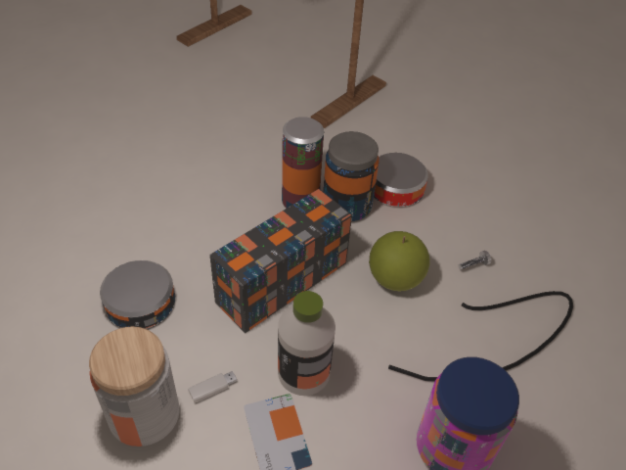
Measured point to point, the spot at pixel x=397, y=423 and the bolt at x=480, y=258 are twenty-six centimetres apart.
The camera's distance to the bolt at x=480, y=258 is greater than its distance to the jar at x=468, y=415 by twenty-seven centimetres.
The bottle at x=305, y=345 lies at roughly sixty-eight centimetres from the camera.
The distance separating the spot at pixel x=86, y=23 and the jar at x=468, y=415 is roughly one hundred one centimetres.
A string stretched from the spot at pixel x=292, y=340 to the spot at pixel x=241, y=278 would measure ten centimetres.
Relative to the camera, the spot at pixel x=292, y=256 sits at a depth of seventy-seven centimetres.
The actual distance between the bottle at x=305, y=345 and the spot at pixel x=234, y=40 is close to seventy-three centimetres.
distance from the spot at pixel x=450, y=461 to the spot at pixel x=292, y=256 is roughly twenty-eight centimetres
